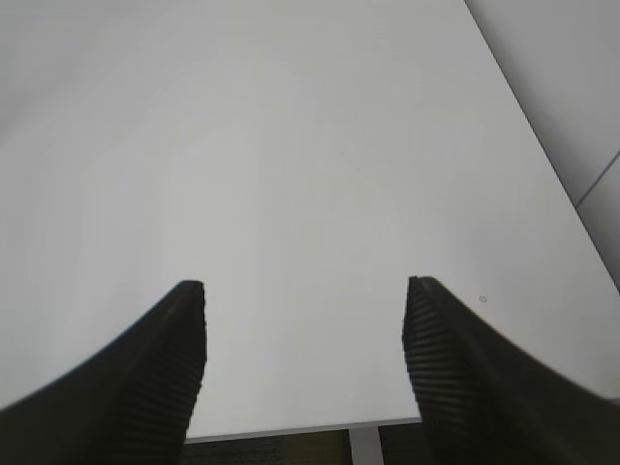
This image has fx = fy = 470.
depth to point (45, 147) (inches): 20
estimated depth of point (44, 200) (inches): 18
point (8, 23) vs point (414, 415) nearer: point (414, 415)
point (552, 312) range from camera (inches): 17
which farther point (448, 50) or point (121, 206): point (448, 50)
